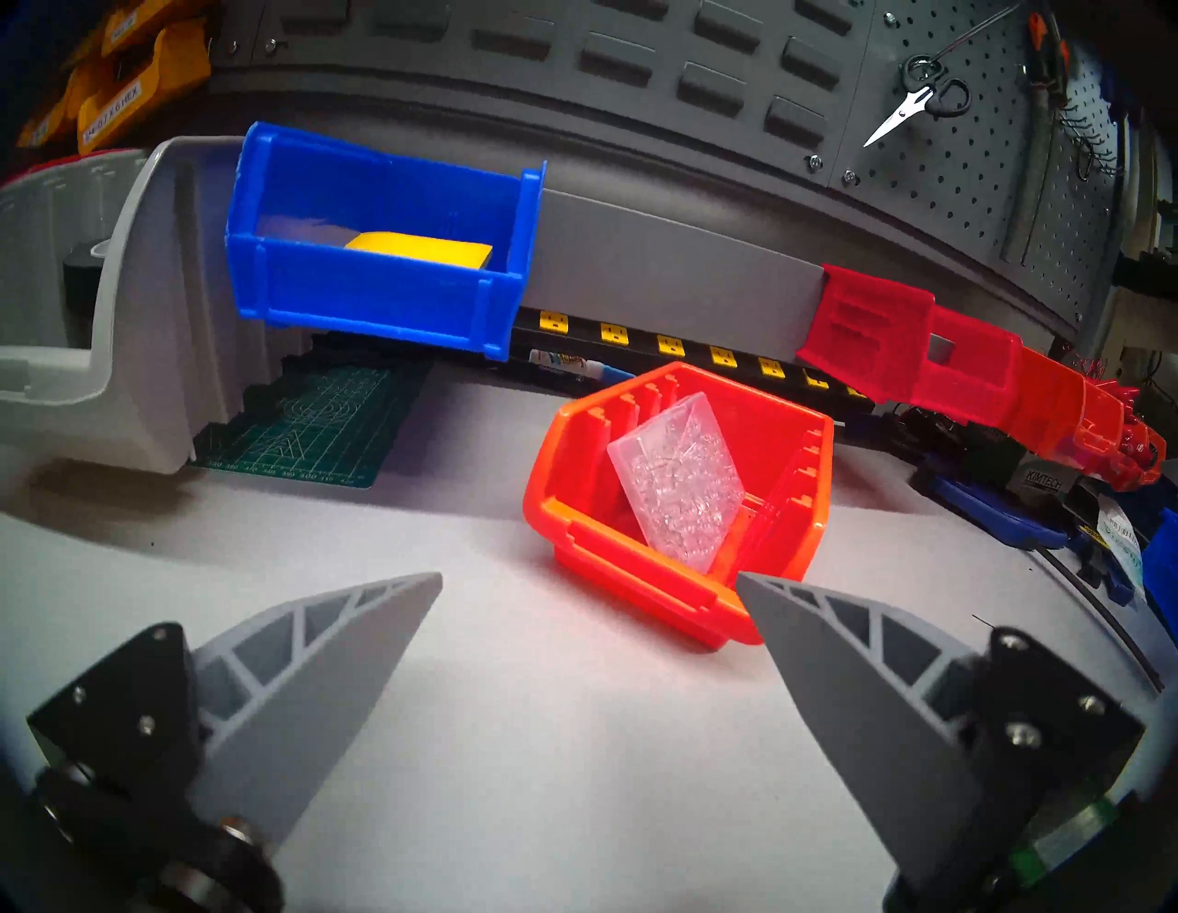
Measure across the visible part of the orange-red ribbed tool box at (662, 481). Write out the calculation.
True size ~ 10.4 cm
Opposite edges: (549, 429), (814, 552)
Apparent size = sqrt((814 - 549)**2 + (552 - 429)**2) = 292 px
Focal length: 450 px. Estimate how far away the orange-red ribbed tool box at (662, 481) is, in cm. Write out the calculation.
Depth = focal length * true size / apparent size = 450 * 10.4 / 292 = 16.0 cm
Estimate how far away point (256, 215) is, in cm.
13.2
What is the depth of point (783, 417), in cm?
26.8
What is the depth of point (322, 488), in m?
0.213
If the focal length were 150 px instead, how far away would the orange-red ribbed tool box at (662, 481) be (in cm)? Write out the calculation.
Depth = focal length * true size / apparent size = 150 * 10.4 / 292 = 5.3 cm
